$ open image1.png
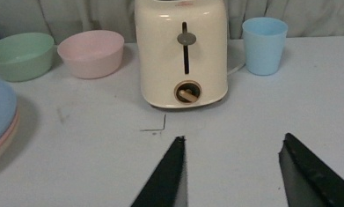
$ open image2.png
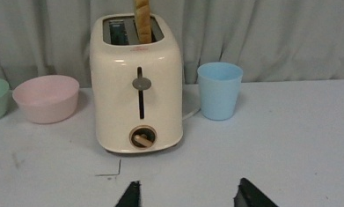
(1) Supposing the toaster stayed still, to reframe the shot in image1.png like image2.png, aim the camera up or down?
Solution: up
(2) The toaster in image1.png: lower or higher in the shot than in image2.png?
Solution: higher
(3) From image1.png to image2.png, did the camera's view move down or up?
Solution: up
